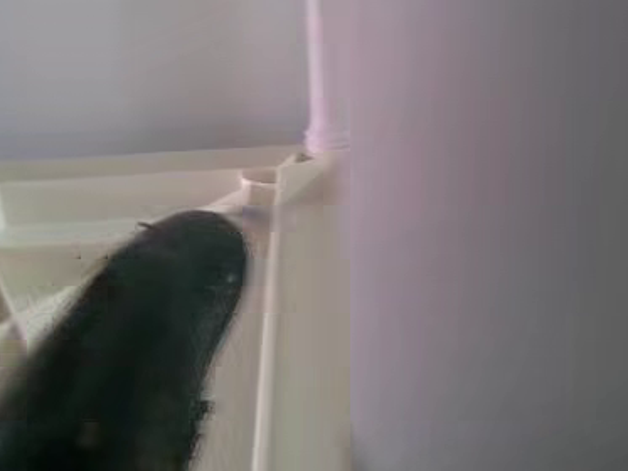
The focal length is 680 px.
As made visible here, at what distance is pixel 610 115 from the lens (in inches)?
2.32

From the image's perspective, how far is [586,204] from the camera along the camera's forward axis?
61 mm

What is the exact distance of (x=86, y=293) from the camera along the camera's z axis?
76 millimetres

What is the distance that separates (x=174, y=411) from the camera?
0.231 ft

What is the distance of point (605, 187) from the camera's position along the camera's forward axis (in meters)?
0.06
